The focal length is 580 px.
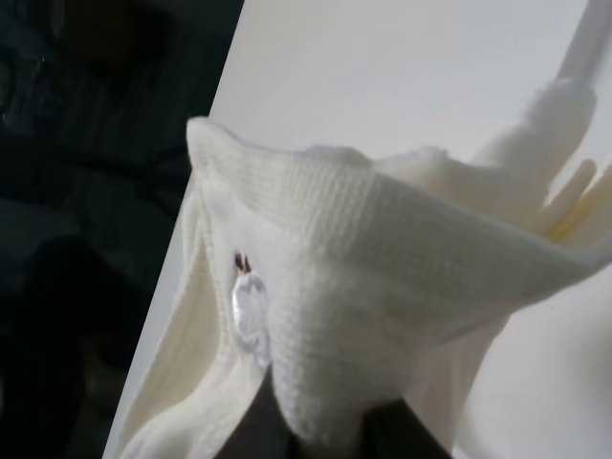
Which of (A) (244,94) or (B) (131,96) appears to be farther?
(B) (131,96)

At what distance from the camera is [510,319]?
0.858ft

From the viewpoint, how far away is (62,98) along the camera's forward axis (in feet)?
6.72

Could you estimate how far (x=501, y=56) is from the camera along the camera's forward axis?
288 mm

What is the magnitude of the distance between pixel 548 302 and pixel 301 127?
0.23m

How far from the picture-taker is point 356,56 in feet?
1.25

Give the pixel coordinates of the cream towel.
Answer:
(382,286)

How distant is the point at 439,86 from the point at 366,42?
0.259 feet

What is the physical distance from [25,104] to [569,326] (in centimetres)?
211.8

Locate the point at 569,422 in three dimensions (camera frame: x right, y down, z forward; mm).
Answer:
(104, 76, 235)

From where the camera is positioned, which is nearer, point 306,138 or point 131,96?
point 306,138

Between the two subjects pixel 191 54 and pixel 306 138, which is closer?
pixel 306 138

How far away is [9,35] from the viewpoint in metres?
1.92

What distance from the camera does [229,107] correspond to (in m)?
0.53

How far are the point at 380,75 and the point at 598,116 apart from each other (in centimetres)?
14.6

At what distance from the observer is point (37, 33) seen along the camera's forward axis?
194.3 centimetres

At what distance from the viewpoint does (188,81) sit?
2042mm

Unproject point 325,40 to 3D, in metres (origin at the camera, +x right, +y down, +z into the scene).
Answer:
(0.012, -0.135, 0.414)
